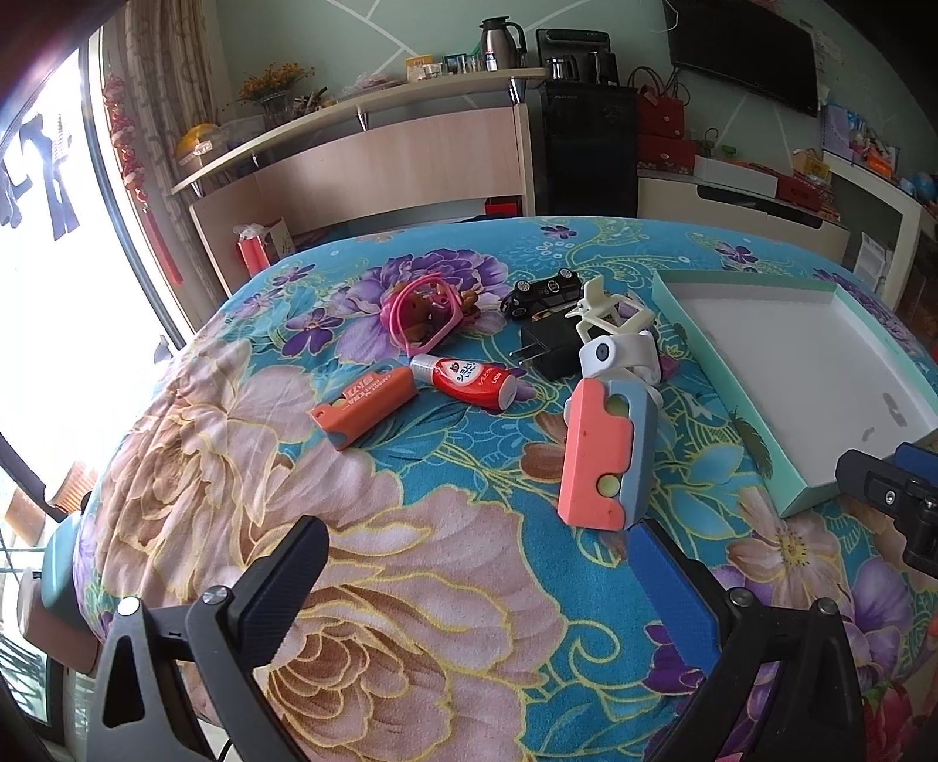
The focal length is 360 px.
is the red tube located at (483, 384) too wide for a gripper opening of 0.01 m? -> yes
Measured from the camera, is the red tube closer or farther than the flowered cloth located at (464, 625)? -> farther
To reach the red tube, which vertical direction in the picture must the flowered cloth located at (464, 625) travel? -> up
